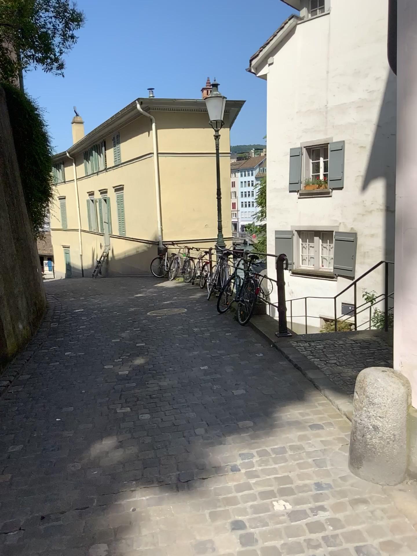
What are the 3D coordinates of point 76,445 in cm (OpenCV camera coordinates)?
(-88, 111, 305)

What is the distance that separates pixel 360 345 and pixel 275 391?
4.20ft

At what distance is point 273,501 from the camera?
2270mm

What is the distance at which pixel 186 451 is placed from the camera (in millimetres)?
2832

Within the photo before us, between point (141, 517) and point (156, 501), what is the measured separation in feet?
0.41

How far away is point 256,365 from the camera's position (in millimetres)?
4484

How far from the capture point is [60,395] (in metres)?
4.05

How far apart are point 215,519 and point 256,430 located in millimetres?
939

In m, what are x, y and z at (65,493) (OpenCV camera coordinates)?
(-0.78, 1.17, 2.50)

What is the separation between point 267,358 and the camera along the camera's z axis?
4668mm

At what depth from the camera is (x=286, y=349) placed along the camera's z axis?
15.9ft

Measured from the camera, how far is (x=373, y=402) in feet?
7.65

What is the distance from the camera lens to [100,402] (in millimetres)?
3811

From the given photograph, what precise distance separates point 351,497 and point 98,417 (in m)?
1.96

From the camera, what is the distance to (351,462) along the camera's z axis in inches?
97.5

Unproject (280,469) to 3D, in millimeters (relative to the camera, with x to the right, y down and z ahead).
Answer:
(389, 1060, 2551)
